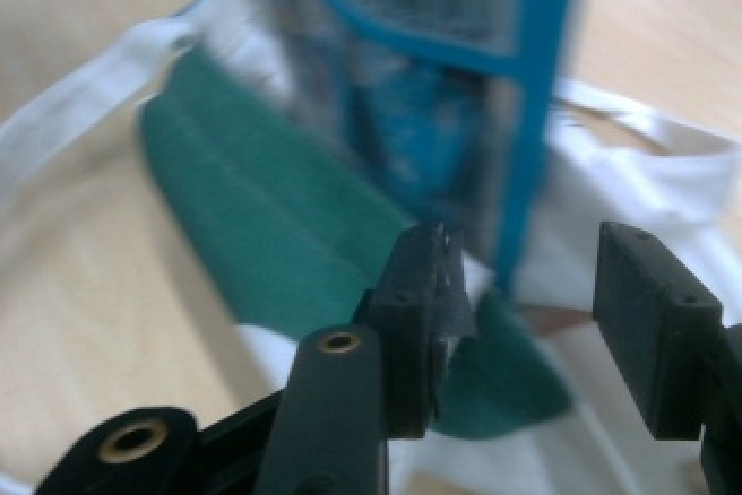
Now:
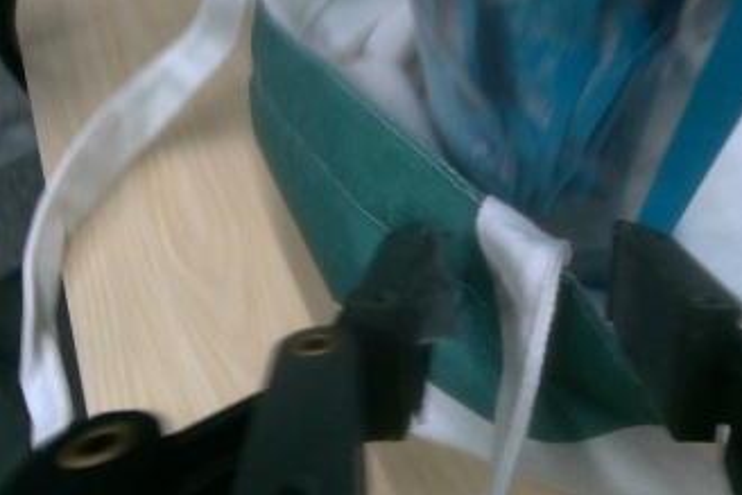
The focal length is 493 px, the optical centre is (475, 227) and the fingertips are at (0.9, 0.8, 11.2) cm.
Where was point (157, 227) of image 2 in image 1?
[45, 274]
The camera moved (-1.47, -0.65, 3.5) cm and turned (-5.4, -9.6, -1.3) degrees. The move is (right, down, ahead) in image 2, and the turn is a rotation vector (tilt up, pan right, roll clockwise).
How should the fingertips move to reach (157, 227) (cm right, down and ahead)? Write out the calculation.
Match in image 1: (45, 274)
Lens distortion: small, but the shift is too small to rely on once the turn is undone
Depth ≈ 23.5 cm
Right of the camera = (x - centre x) × depth / focal length = (157 - 475) × 23.5 / 493 = -15.2 cm
Down from the camera = (y - centre y) × depth / focal length = (227 - 227) × 23.5 / 493 = 0.0 cm
From the fingertips = (right, down, depth) - fingertips = (-15.2, 0.0, 23.5) - (0.9, 0.8, 11.2) = (-16.1, -0.8, 12.3) cm
Is that point where the fingertips would close? no
